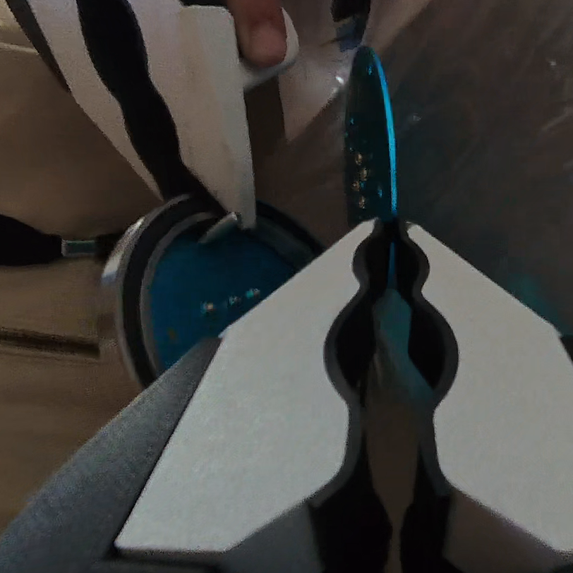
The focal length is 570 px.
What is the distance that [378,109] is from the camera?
155 millimetres

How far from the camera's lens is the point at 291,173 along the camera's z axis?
26.3 centimetres

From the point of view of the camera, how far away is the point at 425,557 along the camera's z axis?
181mm

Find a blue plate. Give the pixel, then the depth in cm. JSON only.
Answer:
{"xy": [211, 285], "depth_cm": 18.2}

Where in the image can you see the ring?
(130, 270)

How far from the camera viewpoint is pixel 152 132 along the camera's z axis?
194 millimetres

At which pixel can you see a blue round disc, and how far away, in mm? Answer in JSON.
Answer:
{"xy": [369, 138], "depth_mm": 160}

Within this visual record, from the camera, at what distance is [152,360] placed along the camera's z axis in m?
0.15

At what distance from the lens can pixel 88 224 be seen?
0.990ft

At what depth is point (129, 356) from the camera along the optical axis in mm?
151
